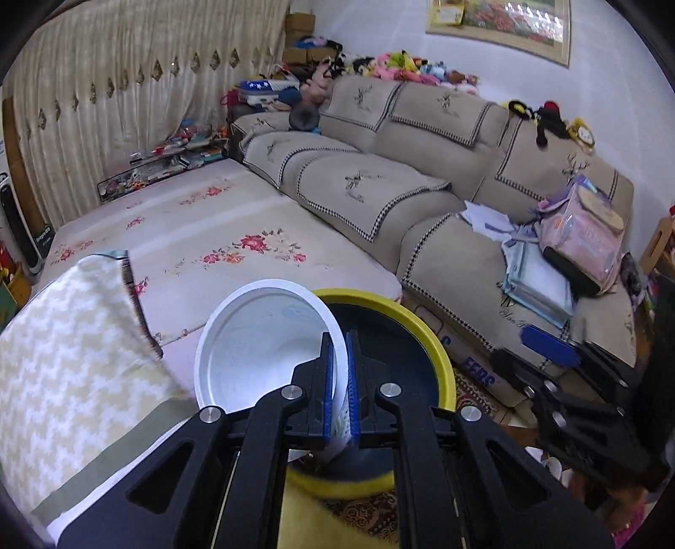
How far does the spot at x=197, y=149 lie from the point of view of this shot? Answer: 1867 mm
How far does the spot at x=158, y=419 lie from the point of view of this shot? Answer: 142 mm
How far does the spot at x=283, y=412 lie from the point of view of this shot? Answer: 68 mm
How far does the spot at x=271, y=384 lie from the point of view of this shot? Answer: 153 mm
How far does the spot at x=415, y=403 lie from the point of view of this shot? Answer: 69 mm
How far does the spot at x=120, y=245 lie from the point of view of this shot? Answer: 1071 mm
